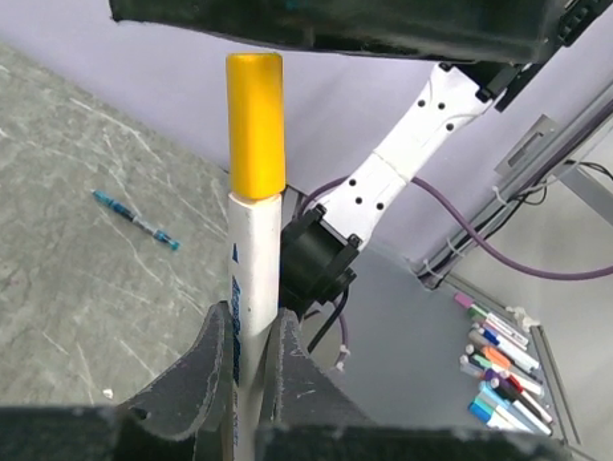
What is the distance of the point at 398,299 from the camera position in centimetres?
79.0

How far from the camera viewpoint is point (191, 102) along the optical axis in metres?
0.792

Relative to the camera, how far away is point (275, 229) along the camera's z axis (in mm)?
122

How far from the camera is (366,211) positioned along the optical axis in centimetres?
51.3

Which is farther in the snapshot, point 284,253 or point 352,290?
point 352,290

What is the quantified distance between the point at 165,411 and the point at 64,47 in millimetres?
825

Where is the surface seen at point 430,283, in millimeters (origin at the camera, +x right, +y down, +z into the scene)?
(205, 89, 869)

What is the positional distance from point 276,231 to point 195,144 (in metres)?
0.738

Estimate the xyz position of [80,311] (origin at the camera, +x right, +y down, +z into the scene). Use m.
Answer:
(-0.214, 0.076, 0.476)

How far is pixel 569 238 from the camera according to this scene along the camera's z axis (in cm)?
94.9

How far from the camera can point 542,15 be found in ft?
0.392

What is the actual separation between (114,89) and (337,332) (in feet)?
1.643

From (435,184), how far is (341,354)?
34.6 cm

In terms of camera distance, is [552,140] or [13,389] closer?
[13,389]

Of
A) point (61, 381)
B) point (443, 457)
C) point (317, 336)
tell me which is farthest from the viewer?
point (317, 336)

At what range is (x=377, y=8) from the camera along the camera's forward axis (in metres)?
0.089

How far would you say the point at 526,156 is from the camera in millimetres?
782

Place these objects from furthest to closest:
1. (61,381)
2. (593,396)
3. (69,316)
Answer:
(593,396)
(69,316)
(61,381)

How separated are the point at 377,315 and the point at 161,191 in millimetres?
340

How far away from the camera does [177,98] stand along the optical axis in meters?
0.792

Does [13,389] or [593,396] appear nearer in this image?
[13,389]

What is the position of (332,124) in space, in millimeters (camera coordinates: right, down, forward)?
(38, -157, 788)

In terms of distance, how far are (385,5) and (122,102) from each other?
78.9 cm
